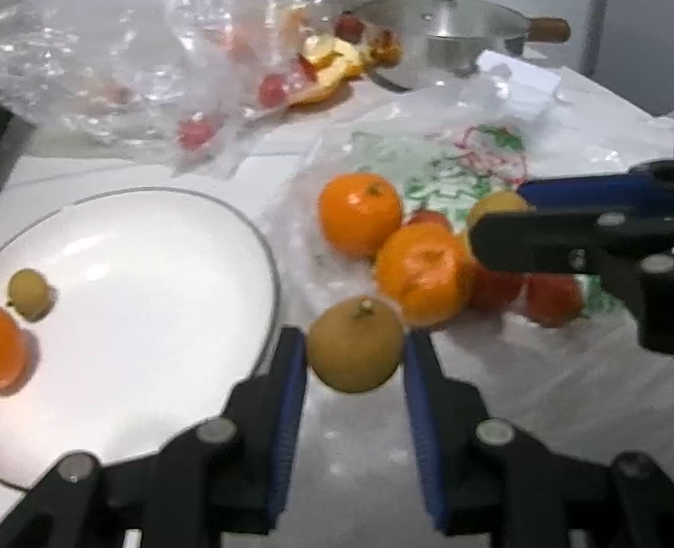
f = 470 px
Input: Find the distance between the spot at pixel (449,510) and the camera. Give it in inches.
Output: 3in
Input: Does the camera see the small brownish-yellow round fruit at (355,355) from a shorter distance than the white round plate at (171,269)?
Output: yes
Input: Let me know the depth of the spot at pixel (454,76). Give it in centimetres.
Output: 37cm
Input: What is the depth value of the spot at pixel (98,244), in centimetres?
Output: 24cm
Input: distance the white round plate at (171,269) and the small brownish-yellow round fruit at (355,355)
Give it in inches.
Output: 6in
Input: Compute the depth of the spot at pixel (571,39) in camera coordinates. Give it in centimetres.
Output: 76cm
